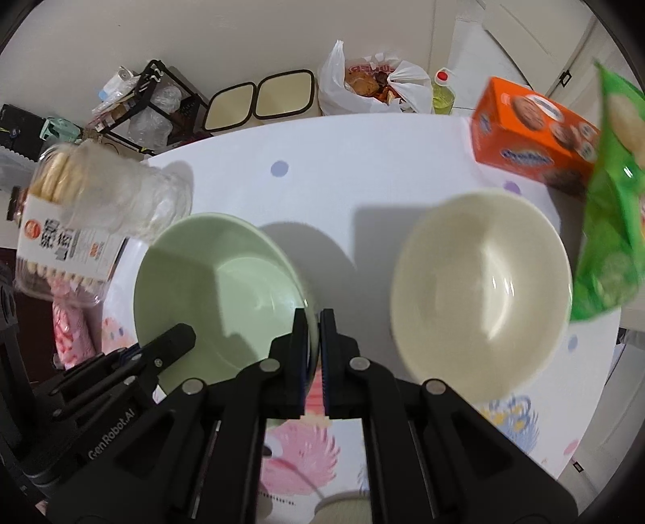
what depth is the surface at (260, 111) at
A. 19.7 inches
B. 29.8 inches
B

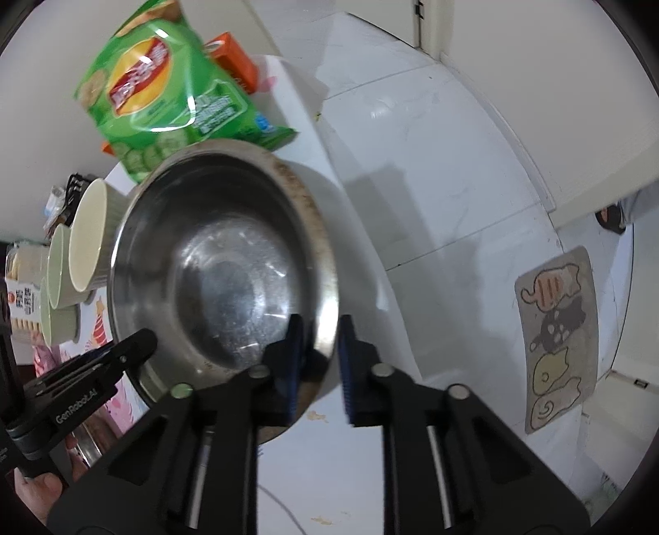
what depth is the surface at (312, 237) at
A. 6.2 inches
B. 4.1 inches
B

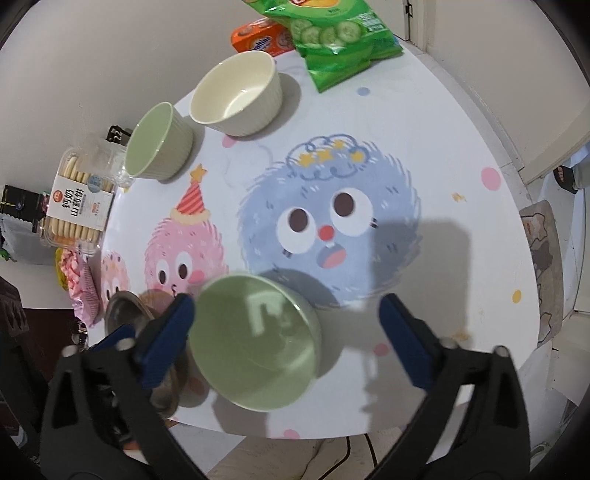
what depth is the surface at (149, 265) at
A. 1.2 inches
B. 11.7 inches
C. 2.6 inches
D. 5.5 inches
B

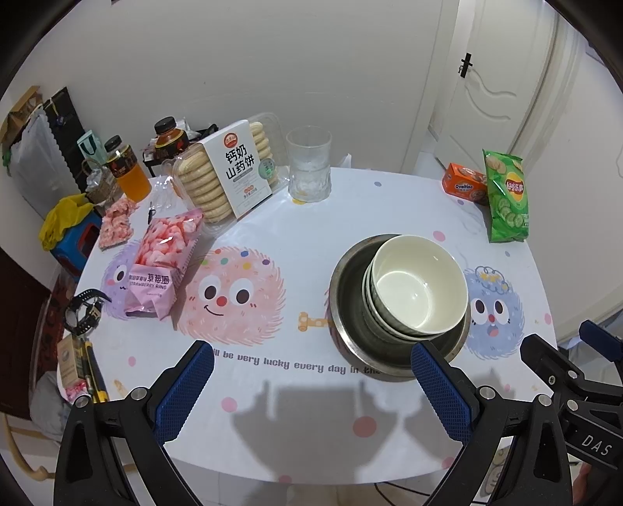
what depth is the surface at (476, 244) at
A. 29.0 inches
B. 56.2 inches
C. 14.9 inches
C

